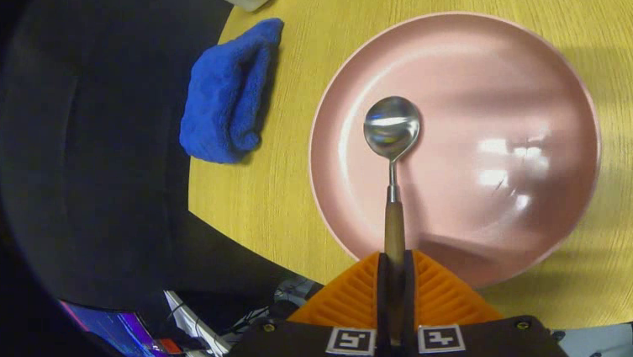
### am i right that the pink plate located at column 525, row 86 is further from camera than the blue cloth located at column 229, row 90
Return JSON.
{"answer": false}

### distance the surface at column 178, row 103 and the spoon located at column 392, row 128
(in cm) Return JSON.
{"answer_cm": 73.4}

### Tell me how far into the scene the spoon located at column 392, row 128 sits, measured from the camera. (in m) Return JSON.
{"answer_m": 0.180}

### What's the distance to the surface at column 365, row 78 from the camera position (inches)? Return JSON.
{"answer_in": 7.9}

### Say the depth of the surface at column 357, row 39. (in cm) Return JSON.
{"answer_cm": 23.1}

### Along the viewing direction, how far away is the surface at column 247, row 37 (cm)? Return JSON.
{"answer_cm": 28.9}

